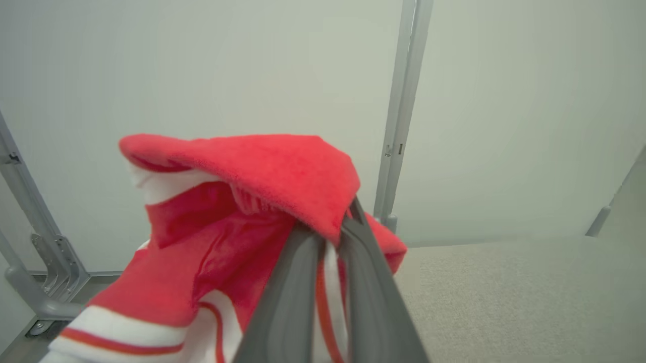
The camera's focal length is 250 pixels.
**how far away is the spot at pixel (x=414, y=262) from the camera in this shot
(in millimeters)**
498

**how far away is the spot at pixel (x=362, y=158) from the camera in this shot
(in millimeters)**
709

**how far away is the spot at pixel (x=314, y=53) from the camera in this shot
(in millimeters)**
579

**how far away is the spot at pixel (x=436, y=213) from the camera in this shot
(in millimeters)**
849

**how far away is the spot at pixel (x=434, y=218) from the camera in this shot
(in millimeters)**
859

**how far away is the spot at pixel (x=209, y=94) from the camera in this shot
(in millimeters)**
593

